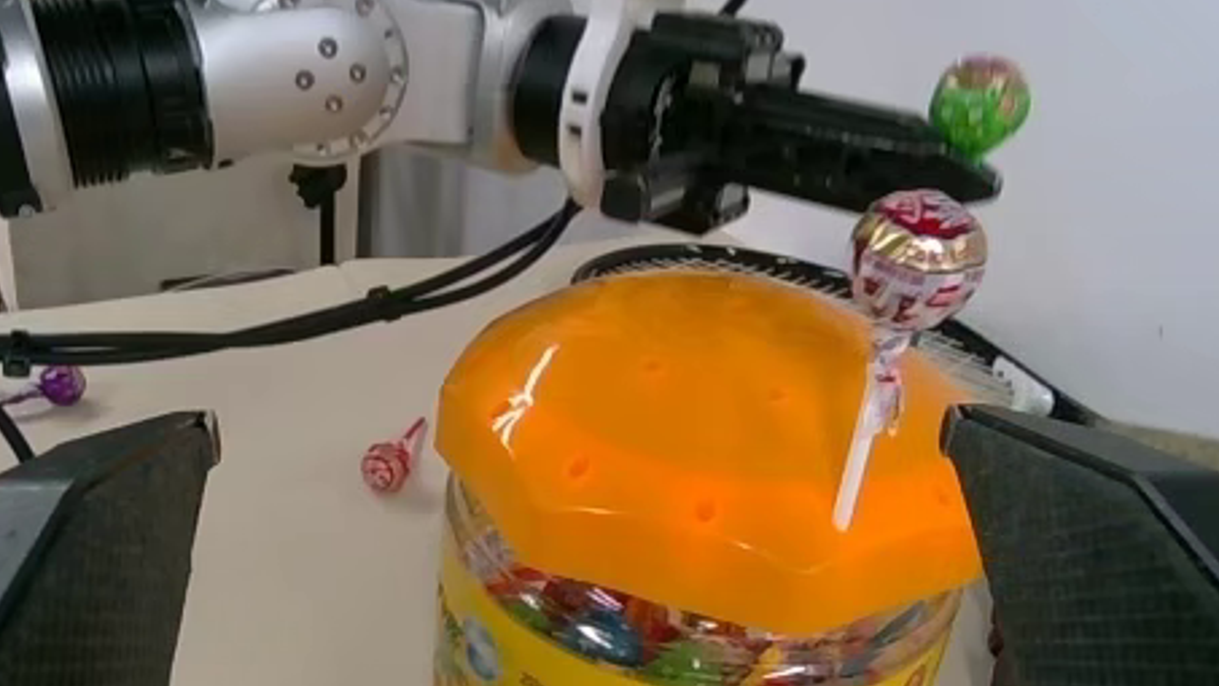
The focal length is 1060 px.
The answer for where the purple lollipop at x=71, y=391 is vertically in the image relative to the pinkish lollipop at x=918, y=248 is down.
In the camera's frame, moving the green lollipop at x=978, y=103 to where the purple lollipop at x=71, y=391 is takes 36.6cm left, 7.8cm down and 30.6cm forward.
The purple lollipop at x=71, y=391, as compared with the pinkish lollipop at x=918, y=248, is found further to the left in the image.
toward the pinkish lollipop at x=918, y=248, the camera-relative depth direction for the purple lollipop at x=71, y=391: closer
